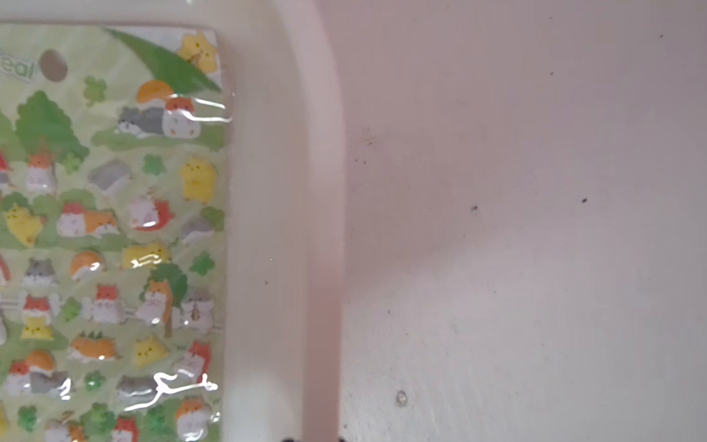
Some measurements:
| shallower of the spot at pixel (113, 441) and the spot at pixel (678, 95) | The spot at pixel (113, 441). |
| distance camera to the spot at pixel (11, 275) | 11 cm. |
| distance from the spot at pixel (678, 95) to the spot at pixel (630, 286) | 8 cm. |
